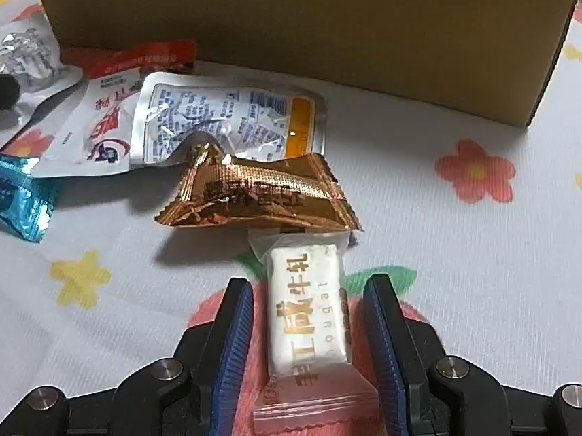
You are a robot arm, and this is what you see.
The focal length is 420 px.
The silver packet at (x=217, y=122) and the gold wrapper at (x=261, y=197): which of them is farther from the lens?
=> The silver packet.
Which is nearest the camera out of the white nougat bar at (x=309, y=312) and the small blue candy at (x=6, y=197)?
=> The white nougat bar.
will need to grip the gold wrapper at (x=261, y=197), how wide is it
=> 2.2 cm.
